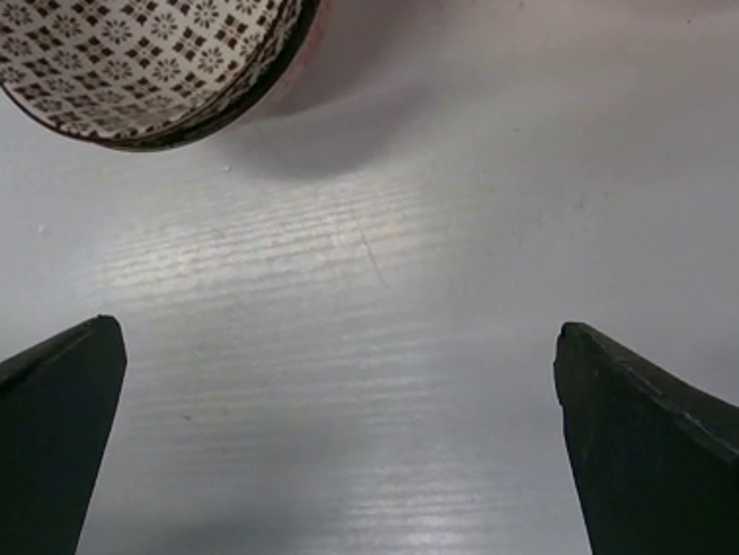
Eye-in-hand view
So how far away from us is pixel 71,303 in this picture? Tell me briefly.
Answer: 30.9 centimetres, roughly.
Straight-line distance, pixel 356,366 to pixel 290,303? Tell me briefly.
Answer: About 3.3 centimetres, straight-line.
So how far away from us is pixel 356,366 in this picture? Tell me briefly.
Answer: Roughly 27.2 centimetres.
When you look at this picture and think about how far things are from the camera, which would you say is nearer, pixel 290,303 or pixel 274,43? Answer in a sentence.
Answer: That would be pixel 274,43.
